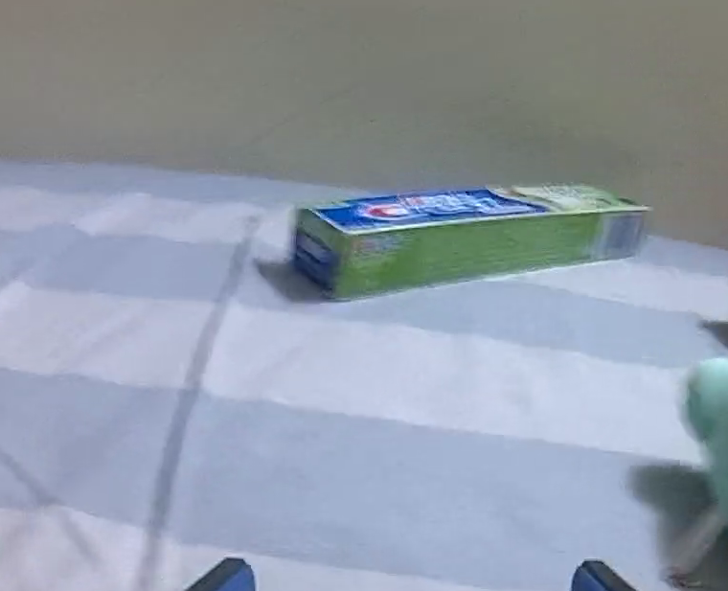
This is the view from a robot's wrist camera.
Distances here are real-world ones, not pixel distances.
**Determine the distance from the spot at 245,462 to the spot at 283,344. Roughly is fine.**
about 6 cm

**Which sits in front relative to the camera, the spot at 257,156 or the toothpaste box near 471,238? If it isn't there, say "not visible".**
the toothpaste box near 471,238

